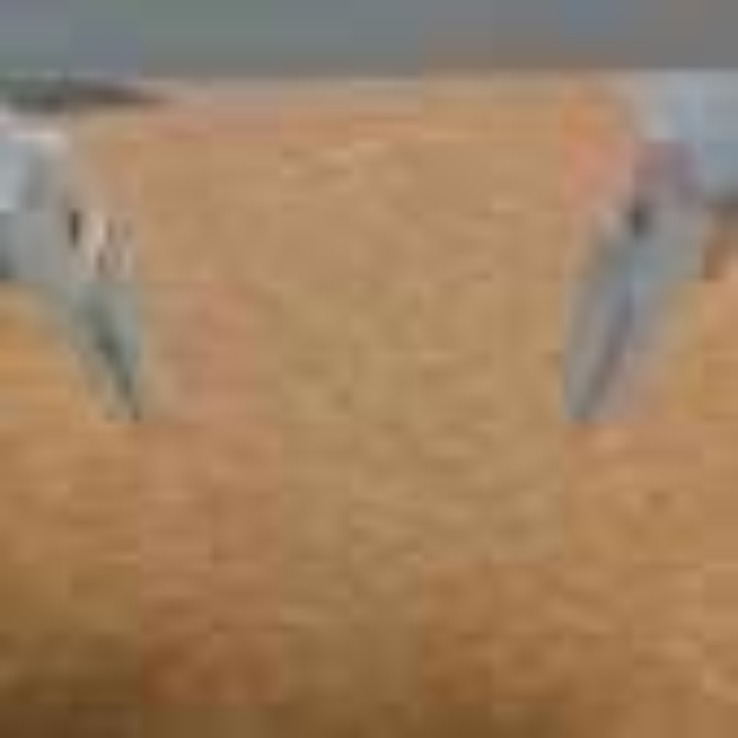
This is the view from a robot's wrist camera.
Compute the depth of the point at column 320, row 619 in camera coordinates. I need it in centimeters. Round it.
The camera is 26 cm from the point at column 320, row 619.
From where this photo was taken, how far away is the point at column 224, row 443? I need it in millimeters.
It's about 303 mm away.
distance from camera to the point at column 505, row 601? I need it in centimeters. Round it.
Approximately 28 cm.
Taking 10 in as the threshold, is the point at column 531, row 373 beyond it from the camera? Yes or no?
Yes
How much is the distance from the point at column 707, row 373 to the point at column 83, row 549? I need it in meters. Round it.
It's about 0.24 m.
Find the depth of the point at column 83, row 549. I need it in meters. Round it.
0.27 m.
